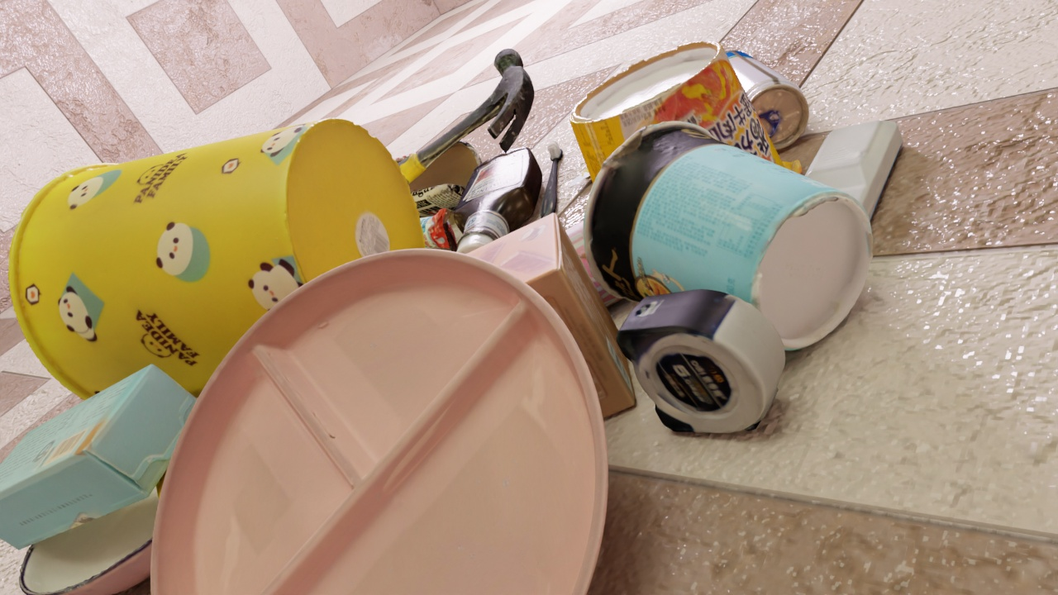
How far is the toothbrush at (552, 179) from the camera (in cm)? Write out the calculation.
Opposite edges: (556, 142), (547, 215)
Real span across the view ≈ 7.3 cm
Span in pixels = √((556 - 547)² + (215 - 142)²) = 74 px
Focal length ≈ 760 px
Depth = focal length × real span / span in pixels = 760 × 7.3 / 74 = 75.0 cm
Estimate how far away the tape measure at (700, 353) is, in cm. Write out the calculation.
Opposite edges: (620, 349), (784, 349)
Real span across the view ≈ 7.5 cm
Span in pixels = 784 - 620 = 164 px
Depth = focal length × real span / span in pixels = 760 × 7.5 / 164 = 34.8 cm
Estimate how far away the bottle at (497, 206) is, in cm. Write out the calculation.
Opposite edges: (453, 217), (542, 175)
Real span across the view ≈ 9.1 cm
Span in pixels = √((542 - 453)² + (217 - 175)²) = 98 px
Depth = focal length × real span / span in pixels = 760 × 9.1 / 98 = 70.6 cm
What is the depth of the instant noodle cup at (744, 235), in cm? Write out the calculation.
Opposite edges: (591, 189), (866, 277)
Real span across the view ≈ 15.2 cm
Span in pixels = √((866 - 591)² + (277 - 189)²) = 289 px
Depth = focal length × real span / span in pixels = 760 × 15.2 / 289 = 40.0 cm
